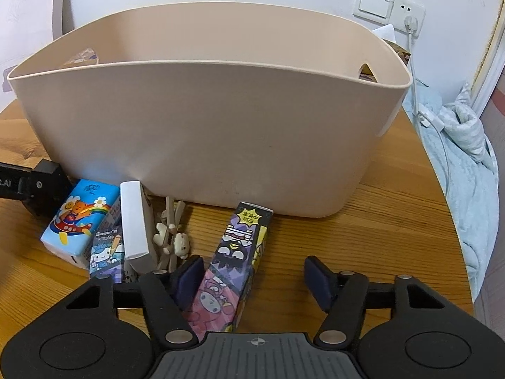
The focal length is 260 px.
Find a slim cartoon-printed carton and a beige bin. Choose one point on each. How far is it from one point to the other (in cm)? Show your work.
Slim cartoon-printed carton: pixel (216, 310), depth ~ 11.4 cm
Beige bin: pixel (220, 104), depth ~ 11.2 cm
Offset across the image ~ 9.6 cm
Depth offset = 11.4 - 11.2 = 0.2 cm
Straight-line distance = sqrt(offset across the image**2 + depth offset**2) = sqrt(9.6**2 + 0.2**2) = 9.6 cm
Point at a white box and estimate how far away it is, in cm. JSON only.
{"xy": [138, 225], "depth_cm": 14.7}
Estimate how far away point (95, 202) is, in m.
0.165
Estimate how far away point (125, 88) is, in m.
0.107
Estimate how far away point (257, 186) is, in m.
0.162
